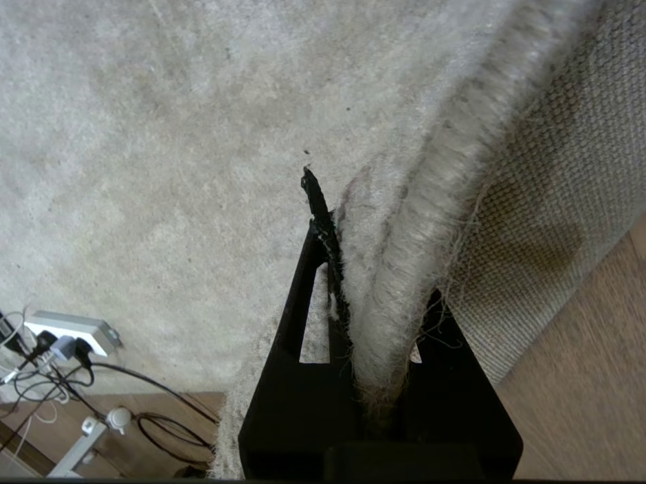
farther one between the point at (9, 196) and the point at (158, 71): point at (9, 196)
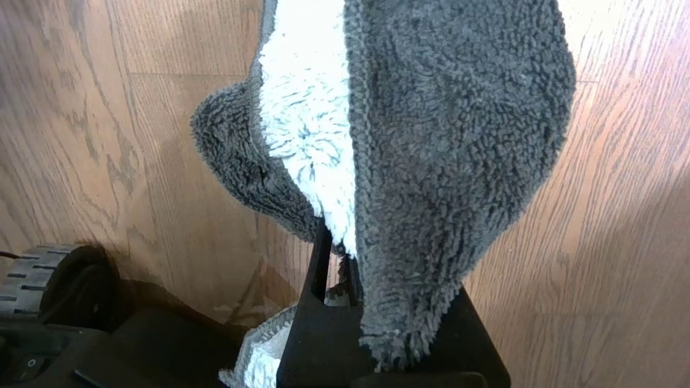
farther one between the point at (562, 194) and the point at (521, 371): point at (521, 371)
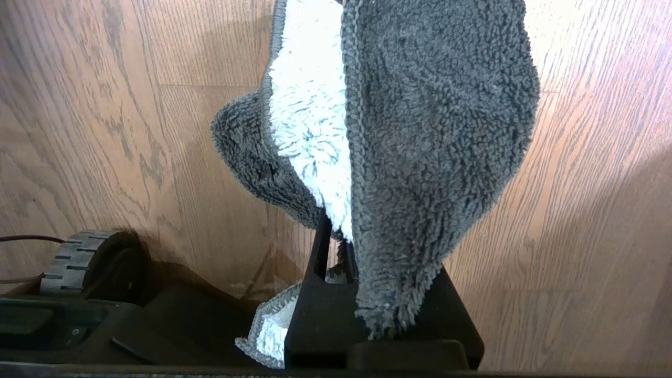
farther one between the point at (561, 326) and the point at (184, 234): point at (561, 326)
